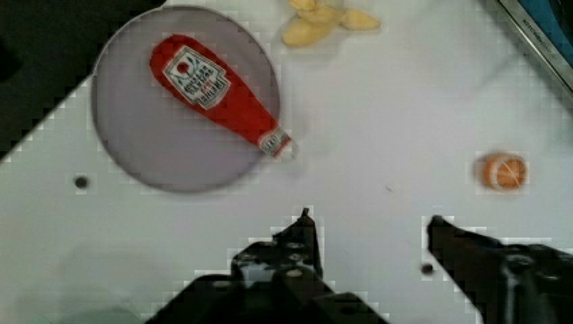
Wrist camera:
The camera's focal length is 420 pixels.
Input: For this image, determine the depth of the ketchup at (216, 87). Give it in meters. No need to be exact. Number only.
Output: 0.48
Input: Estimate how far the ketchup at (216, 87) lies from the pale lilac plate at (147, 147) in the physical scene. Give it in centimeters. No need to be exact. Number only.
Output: 12
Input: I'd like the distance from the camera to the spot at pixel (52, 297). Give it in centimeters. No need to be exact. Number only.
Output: 53
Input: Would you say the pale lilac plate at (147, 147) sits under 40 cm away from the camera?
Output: No
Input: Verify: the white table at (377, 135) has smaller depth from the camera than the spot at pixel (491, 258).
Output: No
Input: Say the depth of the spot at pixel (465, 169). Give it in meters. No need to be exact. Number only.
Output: 0.56
